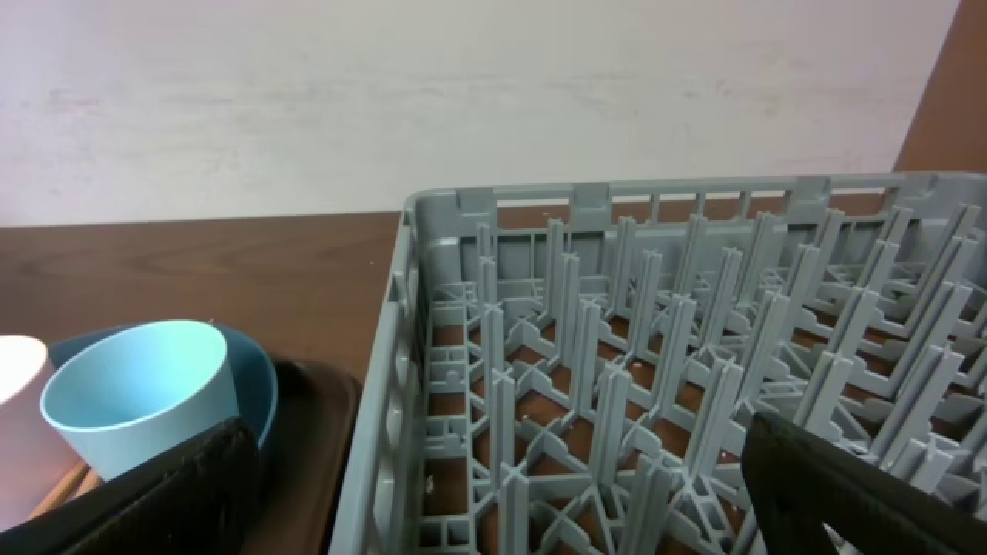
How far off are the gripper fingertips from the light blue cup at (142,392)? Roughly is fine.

I estimate 26 cm.

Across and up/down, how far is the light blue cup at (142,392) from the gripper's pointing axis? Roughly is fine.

Shift 19 cm left and 10 cm down.

